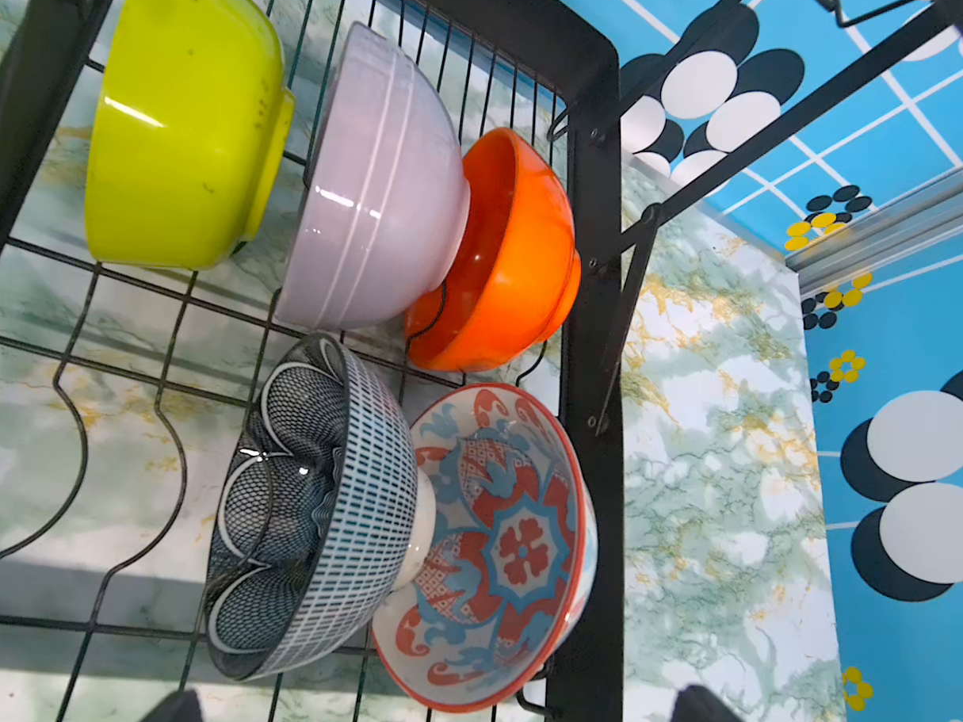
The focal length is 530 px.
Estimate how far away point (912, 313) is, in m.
0.490
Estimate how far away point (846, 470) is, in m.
0.504
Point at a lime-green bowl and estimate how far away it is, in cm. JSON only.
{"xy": [194, 110], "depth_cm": 17.0}
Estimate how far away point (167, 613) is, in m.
0.226
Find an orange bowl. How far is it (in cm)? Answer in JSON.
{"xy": [500, 304], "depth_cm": 22.3}
